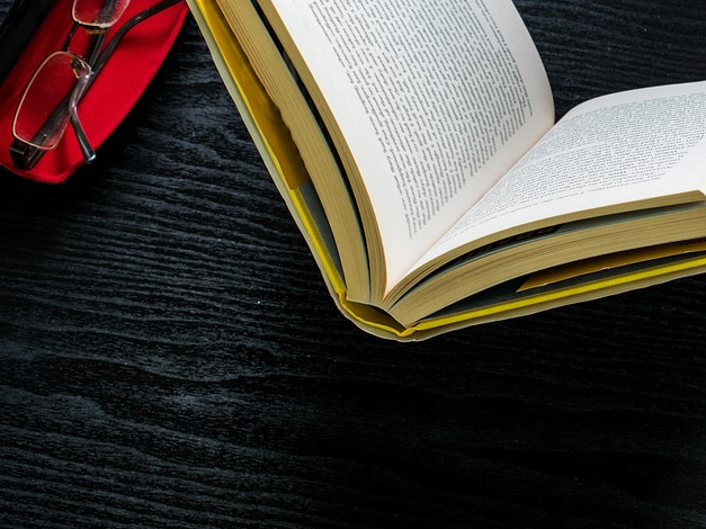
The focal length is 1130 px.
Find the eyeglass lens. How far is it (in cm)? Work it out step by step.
Position in the image: (50, 99)
Opposite edges: (26, 143), (74, 53)
Size in pixels = √((74 − 26)² + (143 − 53)²) = 102 px
Real size ≈ 4.9 cm
Depth = focal length × real size / size in pixels = 1130 × 4.9 / 102 = 54.3 cm
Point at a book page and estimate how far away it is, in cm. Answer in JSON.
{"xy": [407, 61], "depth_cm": 46.9}
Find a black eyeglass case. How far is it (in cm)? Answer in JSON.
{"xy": [52, 29], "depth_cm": 56.5}
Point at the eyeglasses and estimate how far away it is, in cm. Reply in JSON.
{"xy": [72, 65], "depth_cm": 55.3}
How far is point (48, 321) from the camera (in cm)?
54.0
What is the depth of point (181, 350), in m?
0.540
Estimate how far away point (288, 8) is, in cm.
43.2
